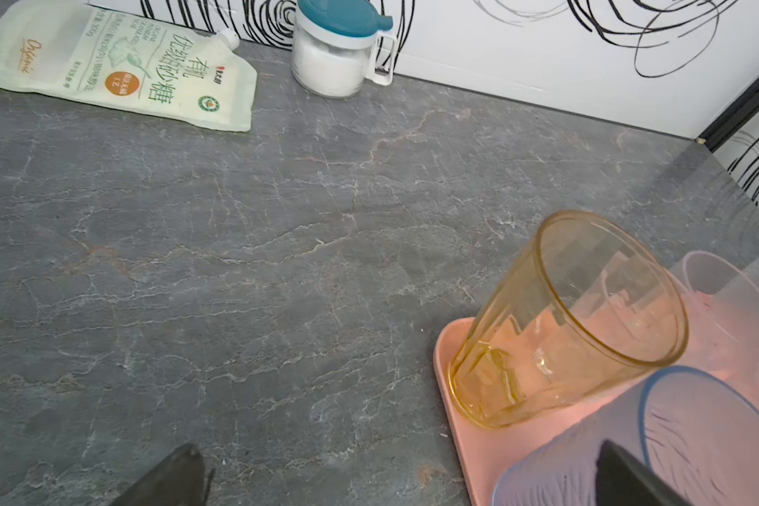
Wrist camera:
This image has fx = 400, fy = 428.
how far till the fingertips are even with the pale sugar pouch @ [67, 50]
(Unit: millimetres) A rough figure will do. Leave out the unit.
323
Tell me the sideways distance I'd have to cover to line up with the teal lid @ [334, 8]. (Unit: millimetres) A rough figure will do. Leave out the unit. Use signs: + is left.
61
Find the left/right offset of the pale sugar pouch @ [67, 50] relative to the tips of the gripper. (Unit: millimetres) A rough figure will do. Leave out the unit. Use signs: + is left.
287
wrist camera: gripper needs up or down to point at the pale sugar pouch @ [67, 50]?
up
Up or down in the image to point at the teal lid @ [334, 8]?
up
